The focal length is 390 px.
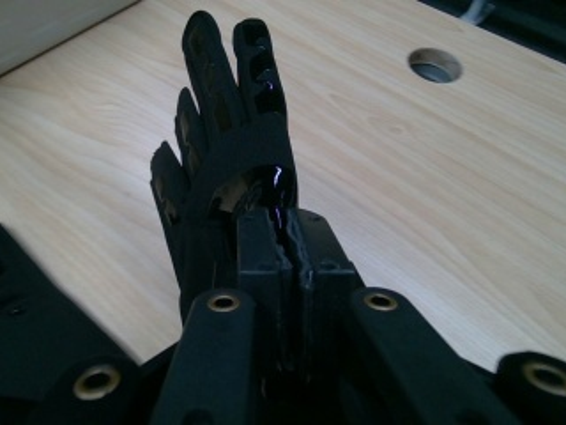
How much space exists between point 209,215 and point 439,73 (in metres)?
0.34

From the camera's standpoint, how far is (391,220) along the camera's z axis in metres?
0.27

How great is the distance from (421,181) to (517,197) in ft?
0.23

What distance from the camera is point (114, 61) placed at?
0.33 meters

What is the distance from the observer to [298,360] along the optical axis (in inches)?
3.08

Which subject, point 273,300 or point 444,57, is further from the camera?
point 444,57

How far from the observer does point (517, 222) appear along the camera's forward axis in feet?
0.93

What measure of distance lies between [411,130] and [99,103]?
0.26 meters

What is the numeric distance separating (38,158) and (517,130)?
379 millimetres

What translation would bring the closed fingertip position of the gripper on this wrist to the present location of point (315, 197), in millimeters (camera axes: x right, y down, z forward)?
(24, -17, 163)

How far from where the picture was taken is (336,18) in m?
0.40

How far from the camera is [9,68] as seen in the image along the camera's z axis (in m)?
0.31

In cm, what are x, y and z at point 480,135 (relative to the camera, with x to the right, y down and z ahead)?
(15.9, -6.2, 32.6)

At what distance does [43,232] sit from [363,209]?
21.6 cm

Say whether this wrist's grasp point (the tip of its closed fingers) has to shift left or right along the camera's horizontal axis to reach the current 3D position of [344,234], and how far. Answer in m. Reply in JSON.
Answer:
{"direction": "right", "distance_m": 0.042}

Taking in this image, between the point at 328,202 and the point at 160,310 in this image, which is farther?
the point at 328,202

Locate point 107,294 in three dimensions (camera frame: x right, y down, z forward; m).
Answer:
(-0.105, 0.049, 0.221)

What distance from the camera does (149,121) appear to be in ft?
0.97

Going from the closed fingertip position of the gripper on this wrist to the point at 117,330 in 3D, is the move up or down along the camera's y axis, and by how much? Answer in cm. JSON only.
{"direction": "down", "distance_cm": 6.1}

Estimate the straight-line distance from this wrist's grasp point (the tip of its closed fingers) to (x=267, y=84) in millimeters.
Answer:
49

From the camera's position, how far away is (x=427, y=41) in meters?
0.39

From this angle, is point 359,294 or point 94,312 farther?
point 94,312

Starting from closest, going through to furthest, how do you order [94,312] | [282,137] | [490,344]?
1. [282,137]
2. [94,312]
3. [490,344]

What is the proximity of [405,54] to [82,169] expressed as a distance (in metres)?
0.31

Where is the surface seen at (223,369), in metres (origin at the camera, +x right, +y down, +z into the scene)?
(-0.008, 0.022, 0.053)

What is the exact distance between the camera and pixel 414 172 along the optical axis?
0.978ft

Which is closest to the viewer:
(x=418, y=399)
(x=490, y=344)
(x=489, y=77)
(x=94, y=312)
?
(x=418, y=399)
